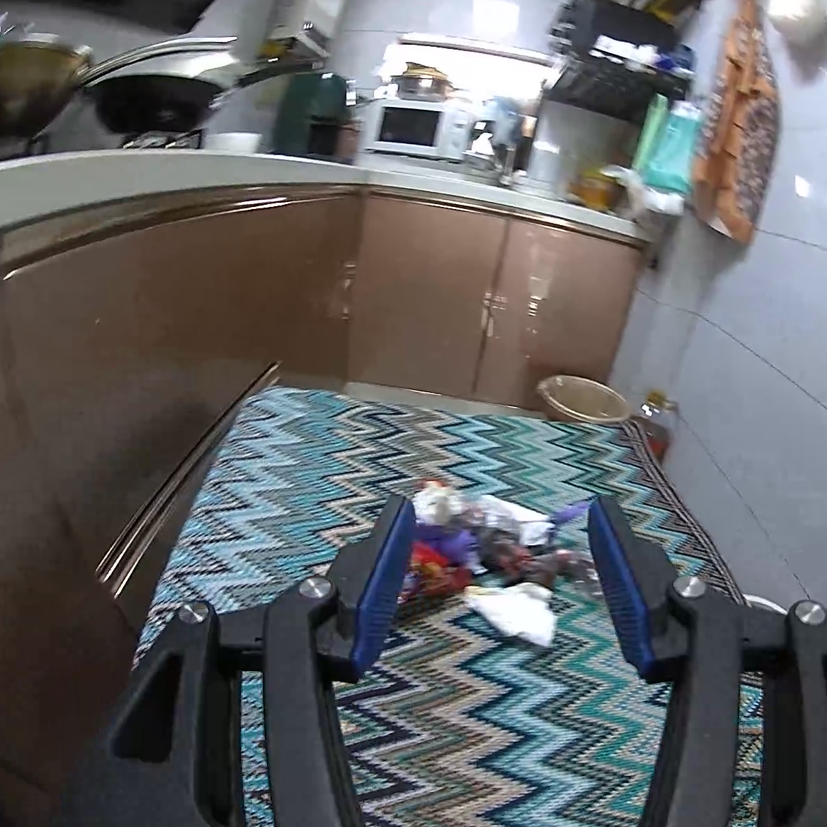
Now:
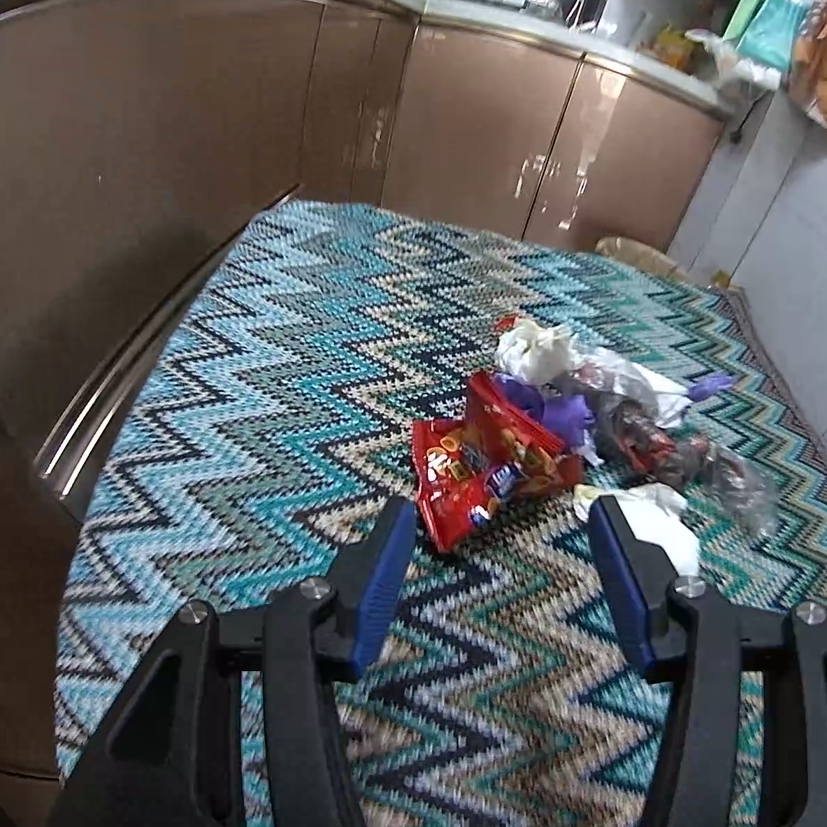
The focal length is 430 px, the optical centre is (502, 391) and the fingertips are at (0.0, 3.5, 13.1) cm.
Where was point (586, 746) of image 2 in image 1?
[478, 794]
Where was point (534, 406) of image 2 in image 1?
[436, 538]
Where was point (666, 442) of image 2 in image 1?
[527, 555]
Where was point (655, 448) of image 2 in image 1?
[517, 559]
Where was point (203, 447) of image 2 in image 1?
[231, 566]
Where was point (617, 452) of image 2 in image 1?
[496, 563]
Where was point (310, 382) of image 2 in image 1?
[297, 527]
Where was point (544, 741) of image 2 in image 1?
[446, 787]
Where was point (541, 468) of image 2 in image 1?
[437, 575]
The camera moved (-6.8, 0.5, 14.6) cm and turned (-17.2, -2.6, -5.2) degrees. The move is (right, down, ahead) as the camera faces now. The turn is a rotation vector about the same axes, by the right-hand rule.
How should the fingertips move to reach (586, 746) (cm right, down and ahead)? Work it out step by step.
Same point in image 1: (478, 794)
Lens distortion: too large to triangulate
Depth by eye ≈ 14.4 cm
Right of the camera ≈ 3.9 cm
Down from the camera ≈ 16.3 cm
Offset = (right, down, depth) - fingertips = (3.9, 16.3, 14.4) - (0.0, 3.5, 13.1) = (3.9, 12.8, 1.3) cm
Between the fingers? no
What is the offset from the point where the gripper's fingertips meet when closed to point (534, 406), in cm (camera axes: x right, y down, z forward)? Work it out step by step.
Same point in image 1: (436, 538)
Lens distortion: too large to triangulate
Depth by eye ≈ 25.4 cm
Right of the camera = (x - centre x) × depth / focal length = (534 - 502) × 25.4 / 430 = 1.9 cm
Down from the camera = (y - centre y) × depth / focal length = (406 - 391) × 25.4 / 430 = 0.9 cm
Offset = (right, down, depth) - fingertips = (1.9, 0.9, 25.4) - (0.0, 3.5, 13.1) = (1.9, -2.6, 12.3) cm
Between the fingers? no
